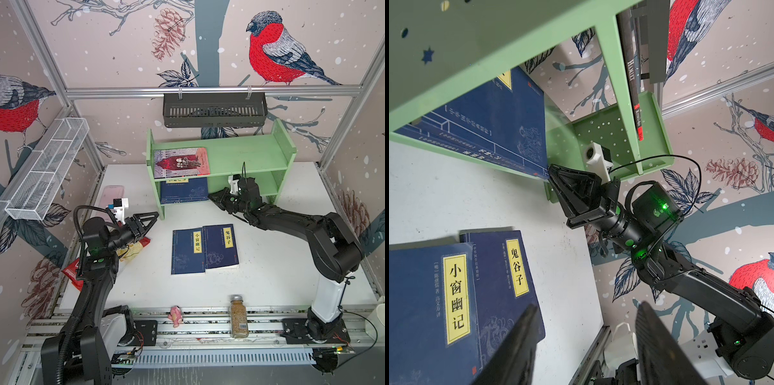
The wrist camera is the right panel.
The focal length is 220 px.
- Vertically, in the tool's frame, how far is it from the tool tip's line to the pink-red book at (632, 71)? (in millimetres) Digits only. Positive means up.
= 88
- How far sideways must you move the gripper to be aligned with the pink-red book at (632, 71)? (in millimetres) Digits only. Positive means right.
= 33
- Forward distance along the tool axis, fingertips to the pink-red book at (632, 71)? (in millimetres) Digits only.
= 102
